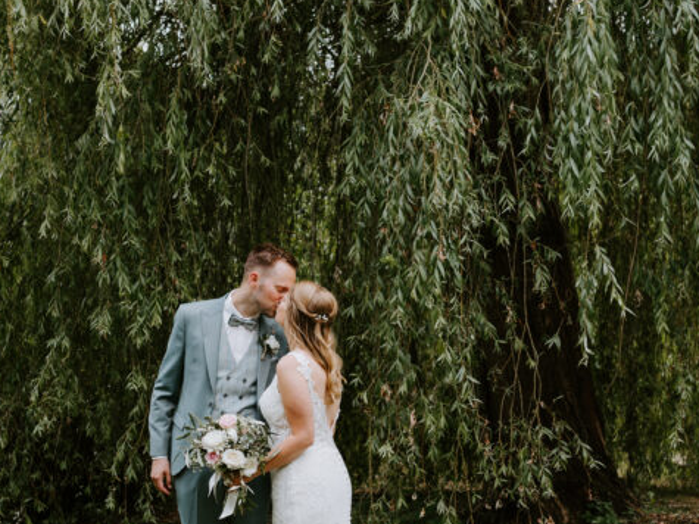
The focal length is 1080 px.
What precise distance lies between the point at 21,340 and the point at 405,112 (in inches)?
102

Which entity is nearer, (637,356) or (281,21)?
(281,21)

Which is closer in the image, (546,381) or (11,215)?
(11,215)

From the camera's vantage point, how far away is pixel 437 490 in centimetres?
484

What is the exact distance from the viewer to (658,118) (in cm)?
451

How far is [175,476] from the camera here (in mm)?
4452

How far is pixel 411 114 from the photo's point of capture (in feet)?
14.5

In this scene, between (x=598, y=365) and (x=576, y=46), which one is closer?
(x=576, y=46)

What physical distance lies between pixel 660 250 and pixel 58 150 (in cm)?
286

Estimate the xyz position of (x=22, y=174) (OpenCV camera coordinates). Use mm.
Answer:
(-1598, -426, 5249)

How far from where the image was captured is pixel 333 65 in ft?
16.9

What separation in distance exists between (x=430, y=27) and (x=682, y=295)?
1.88 metres

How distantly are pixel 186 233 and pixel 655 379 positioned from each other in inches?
131

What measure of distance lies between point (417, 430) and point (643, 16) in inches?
83.0

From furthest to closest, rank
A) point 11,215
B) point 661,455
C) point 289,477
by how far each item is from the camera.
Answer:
point 661,455 → point 11,215 → point 289,477

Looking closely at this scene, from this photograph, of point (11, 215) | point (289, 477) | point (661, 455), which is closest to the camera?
point (289, 477)

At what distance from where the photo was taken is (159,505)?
9261 mm

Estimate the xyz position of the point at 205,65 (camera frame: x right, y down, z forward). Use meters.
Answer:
(-0.61, -0.83, 4.60)

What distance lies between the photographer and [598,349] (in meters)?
6.94

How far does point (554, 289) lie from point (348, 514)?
2108 mm

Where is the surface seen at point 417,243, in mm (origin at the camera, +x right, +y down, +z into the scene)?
(270, -71, 4327)

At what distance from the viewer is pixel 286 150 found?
5395 millimetres

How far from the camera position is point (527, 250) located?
19.4 feet
